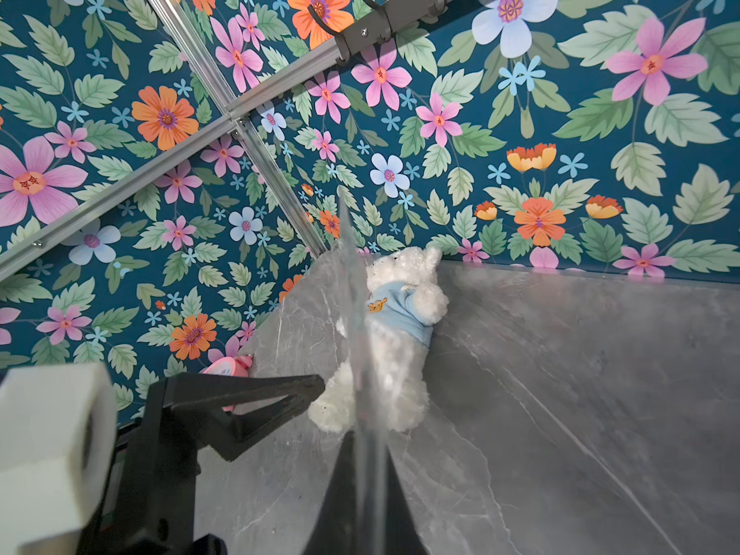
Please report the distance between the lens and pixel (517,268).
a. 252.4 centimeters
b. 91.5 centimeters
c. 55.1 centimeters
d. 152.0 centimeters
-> c
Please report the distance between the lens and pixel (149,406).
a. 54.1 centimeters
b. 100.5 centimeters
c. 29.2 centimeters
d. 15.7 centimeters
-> d
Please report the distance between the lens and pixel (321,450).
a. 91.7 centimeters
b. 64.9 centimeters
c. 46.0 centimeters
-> c
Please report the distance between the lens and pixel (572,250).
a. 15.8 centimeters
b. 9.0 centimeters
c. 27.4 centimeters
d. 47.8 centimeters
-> d
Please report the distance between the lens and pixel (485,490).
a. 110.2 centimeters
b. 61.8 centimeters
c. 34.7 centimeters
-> c
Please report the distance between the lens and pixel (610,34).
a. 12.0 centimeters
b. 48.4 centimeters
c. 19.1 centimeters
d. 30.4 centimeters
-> d
